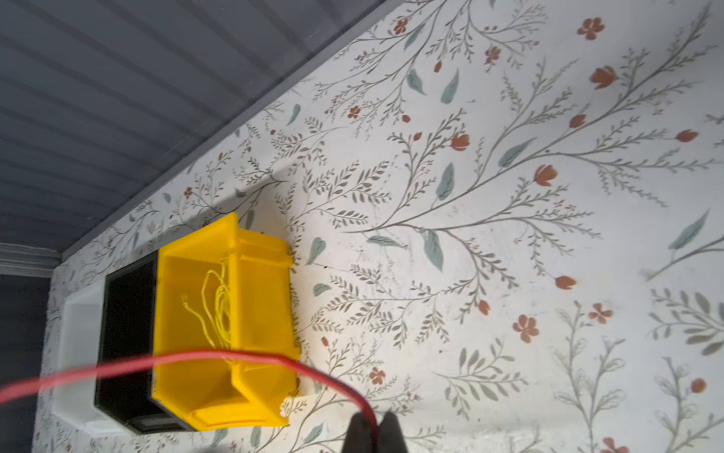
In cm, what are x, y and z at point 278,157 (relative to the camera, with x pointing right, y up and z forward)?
(-10.1, 7.8, 41.3)

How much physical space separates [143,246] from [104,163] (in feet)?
0.46

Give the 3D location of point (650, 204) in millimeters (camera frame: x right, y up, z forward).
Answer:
(184, 13, 202)

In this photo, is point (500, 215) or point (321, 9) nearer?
point (500, 215)

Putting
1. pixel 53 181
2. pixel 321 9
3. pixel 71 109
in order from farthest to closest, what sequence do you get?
pixel 53 181, pixel 71 109, pixel 321 9

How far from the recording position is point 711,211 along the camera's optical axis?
0.608ft

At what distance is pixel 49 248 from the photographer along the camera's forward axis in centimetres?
76.7

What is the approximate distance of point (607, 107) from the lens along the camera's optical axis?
0.23 meters

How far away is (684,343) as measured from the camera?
0.18 m

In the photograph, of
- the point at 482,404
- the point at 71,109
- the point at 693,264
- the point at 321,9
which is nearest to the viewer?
the point at 693,264

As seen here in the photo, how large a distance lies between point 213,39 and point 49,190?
0.43 meters

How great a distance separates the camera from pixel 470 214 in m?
0.27

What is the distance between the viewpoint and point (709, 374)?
17.0cm

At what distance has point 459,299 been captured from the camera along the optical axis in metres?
0.26

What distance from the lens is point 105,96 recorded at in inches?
17.68

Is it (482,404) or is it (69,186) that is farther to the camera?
(69,186)

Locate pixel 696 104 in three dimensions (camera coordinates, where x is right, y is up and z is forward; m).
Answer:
(0.210, 0.071, 0.201)

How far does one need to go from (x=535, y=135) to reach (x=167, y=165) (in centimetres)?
57.8

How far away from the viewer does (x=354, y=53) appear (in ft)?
1.24

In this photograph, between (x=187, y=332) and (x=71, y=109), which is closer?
(x=187, y=332)

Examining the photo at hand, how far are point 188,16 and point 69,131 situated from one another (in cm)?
26.5

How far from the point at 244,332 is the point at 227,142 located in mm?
293

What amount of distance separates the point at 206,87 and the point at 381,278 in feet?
1.16
